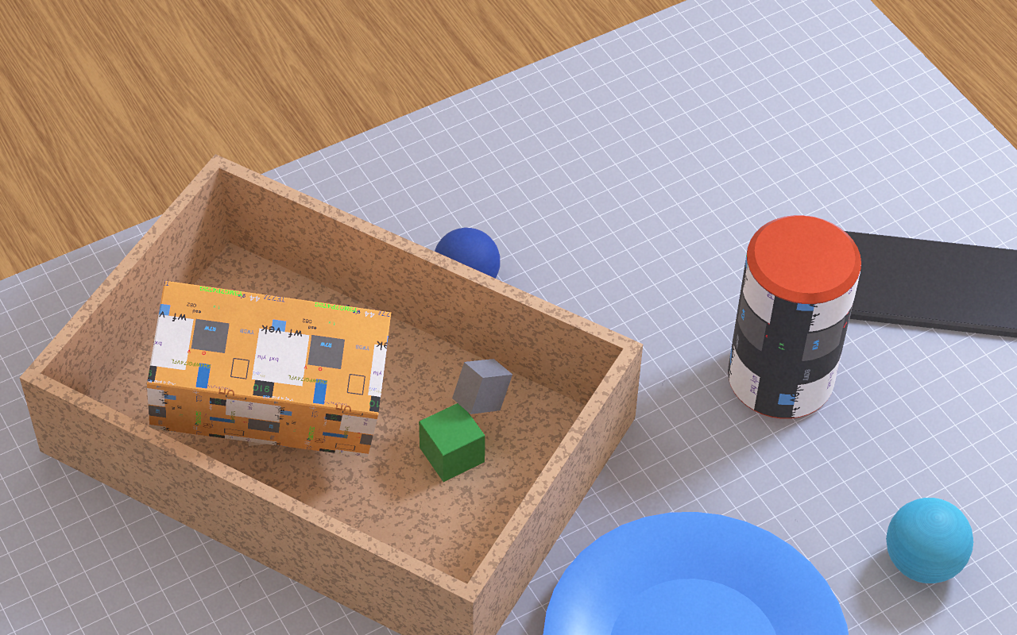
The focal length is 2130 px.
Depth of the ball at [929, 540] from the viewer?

It's about 1.20 meters away.

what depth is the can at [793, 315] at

1.22 meters from the camera.

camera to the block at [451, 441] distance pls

About 1.25 meters from the camera.

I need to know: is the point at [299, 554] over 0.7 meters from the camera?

yes

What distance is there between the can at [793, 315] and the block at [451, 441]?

That's roughly 0.21 meters.

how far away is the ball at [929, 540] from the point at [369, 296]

Somewhere around 0.38 meters.

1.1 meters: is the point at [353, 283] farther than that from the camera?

yes

